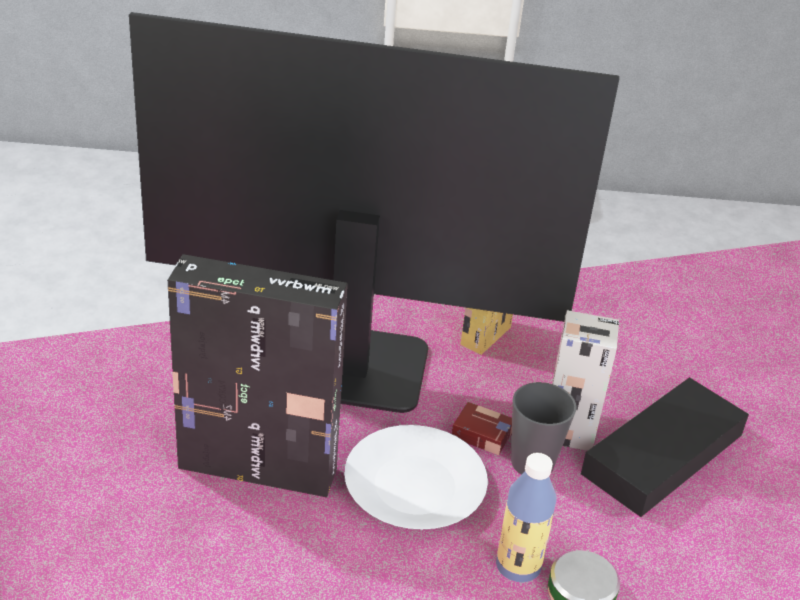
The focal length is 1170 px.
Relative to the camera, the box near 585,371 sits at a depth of 1.57 metres.
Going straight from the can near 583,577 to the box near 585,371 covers 0.28 metres.
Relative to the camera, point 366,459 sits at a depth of 1.59 metres.
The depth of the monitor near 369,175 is 1.55 metres.
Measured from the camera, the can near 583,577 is 1.43 metres away.
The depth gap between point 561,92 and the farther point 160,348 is 0.32 metres.
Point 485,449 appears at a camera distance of 1.64 metres.
